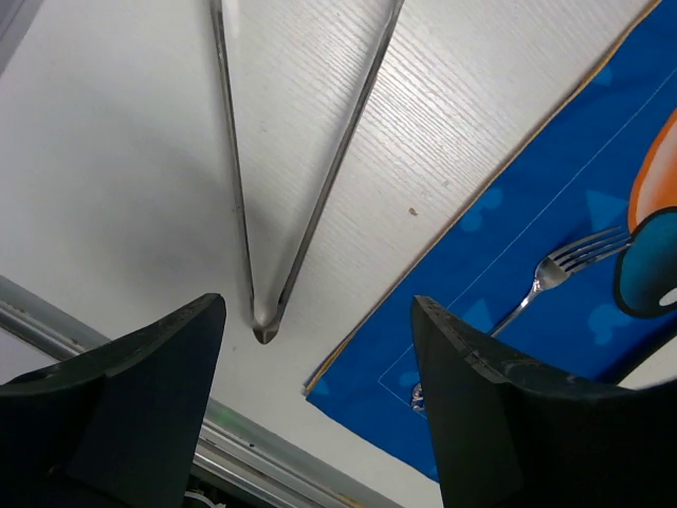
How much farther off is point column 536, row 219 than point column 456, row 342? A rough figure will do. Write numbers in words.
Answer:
eight inches
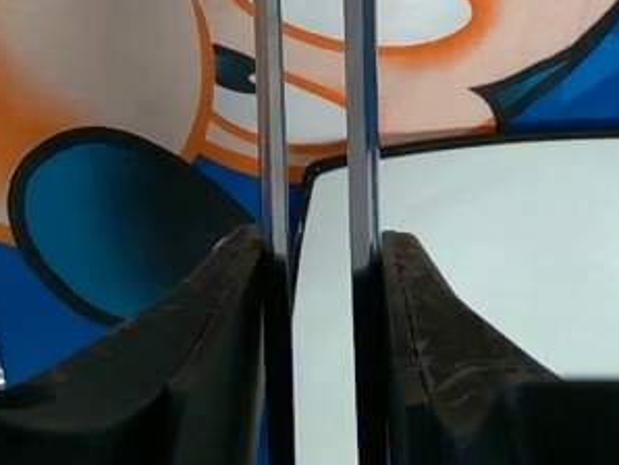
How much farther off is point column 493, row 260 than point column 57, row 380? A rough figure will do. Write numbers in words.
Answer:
nine inches
